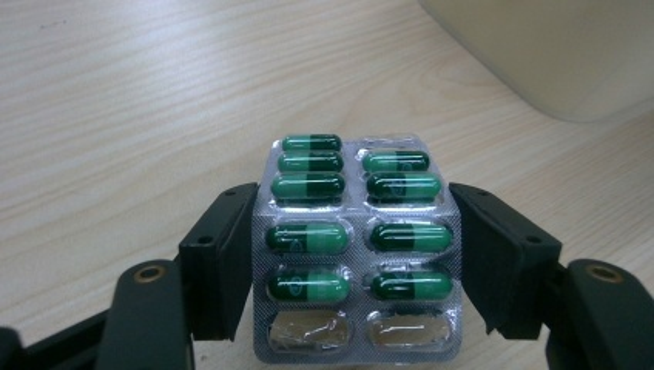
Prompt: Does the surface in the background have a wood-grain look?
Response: Yes, it has a pale wood-grain look.

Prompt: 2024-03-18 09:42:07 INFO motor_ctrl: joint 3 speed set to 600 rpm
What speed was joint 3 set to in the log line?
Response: 600 rpm

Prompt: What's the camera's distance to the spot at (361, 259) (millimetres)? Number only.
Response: 82

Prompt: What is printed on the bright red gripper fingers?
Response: The gripper fingers are black, not red.

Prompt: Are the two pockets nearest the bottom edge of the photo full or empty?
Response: Empty

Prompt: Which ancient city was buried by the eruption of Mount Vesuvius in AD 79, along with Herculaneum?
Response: The city of Pompeii was buried by the eruption.

